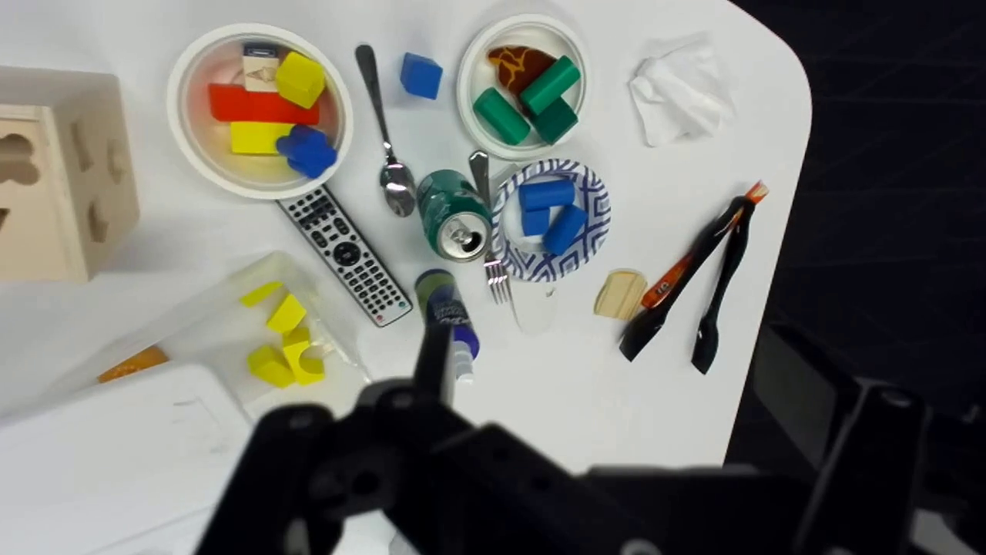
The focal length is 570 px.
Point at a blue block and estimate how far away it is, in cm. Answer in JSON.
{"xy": [420, 76], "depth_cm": 54.7}
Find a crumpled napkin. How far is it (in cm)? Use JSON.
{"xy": [681, 91], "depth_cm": 62.7}
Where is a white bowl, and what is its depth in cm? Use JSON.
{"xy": [176, 112], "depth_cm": 48.8}
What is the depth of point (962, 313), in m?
2.047
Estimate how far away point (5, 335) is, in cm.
58.9
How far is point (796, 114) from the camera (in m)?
0.709
